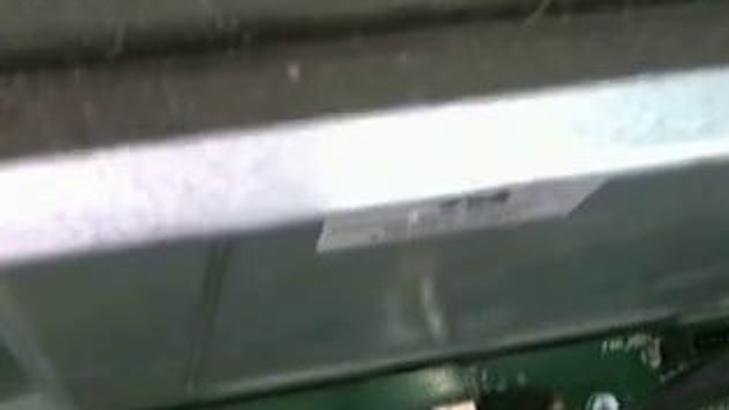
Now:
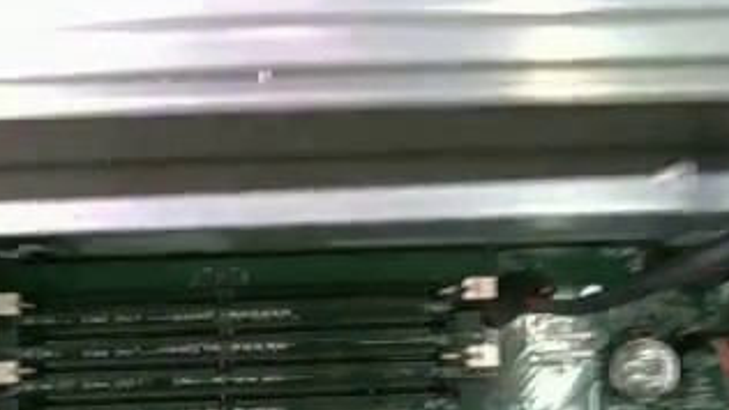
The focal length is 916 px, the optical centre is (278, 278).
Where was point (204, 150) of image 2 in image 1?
out of view
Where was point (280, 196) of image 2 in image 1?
[48, 167]
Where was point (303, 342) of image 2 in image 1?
out of view
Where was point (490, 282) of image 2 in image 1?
out of view
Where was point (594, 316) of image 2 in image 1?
out of view
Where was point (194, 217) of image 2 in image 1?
out of view
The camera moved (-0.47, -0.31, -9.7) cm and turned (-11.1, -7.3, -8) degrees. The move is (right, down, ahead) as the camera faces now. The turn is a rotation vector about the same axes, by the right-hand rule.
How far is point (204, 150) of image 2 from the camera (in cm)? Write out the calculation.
Match in image 1: out of view, so can't triangulate
Estimated depth: about 14.1 cm
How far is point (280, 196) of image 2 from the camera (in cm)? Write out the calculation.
Match in image 1: (48, 167)
Lens distortion: small
With the camera's turn undone = (48, 167) rotated by (11.1, 7.3, 8) degrees = (192, -39)
Disparity in y = -39 - 196 = -235 px
Pixels from centre = -39 - 278 = -317 px
Depth = (focal length * move down - pixels from centre * move ahead) / disparity = (916 * (-0.31) - (-317) * (-9.7)) / (-235) = (-283.96 - 3074.9) / (-235) = -3358.86 / (-235) = 14.3 cm
